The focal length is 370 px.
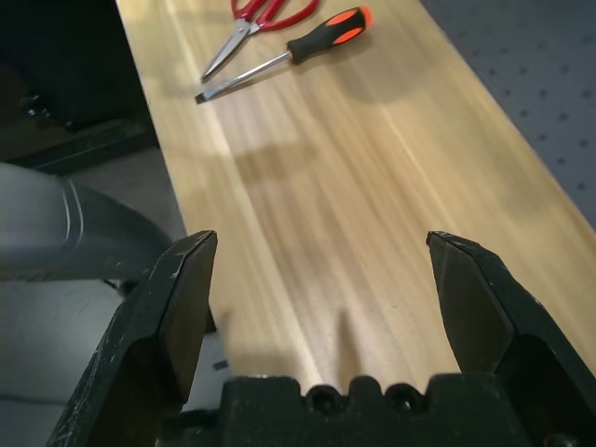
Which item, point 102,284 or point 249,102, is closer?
point 249,102

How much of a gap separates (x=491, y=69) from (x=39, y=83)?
0.943m

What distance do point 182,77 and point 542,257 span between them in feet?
1.095

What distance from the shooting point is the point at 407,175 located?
0.299m

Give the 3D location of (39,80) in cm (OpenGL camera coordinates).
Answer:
(-58.8, 32.0, -84.0)

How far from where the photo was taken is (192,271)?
0.102m

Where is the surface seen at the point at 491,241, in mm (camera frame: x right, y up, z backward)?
(147, -16, -276)

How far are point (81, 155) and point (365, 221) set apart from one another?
2.895 ft

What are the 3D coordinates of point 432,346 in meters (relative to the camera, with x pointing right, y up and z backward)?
(0.092, -0.085, -0.246)

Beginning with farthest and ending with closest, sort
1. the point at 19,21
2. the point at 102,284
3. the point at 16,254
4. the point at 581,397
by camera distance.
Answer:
the point at 102,284, the point at 19,21, the point at 16,254, the point at 581,397

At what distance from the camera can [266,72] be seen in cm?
34.3

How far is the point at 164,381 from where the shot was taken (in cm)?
8.3

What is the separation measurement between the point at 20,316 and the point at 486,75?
1.054 m

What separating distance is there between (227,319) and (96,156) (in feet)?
2.846

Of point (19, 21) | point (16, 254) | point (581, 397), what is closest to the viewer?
point (581, 397)

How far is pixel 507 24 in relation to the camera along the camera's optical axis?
290 mm

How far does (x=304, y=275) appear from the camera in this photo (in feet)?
0.871

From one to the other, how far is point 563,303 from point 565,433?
235mm

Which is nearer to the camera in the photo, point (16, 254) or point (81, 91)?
point (16, 254)

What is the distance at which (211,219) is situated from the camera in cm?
28.2

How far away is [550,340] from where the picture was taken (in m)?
0.075

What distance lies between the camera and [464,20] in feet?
1.087

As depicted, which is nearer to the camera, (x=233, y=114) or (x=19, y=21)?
(x=233, y=114)
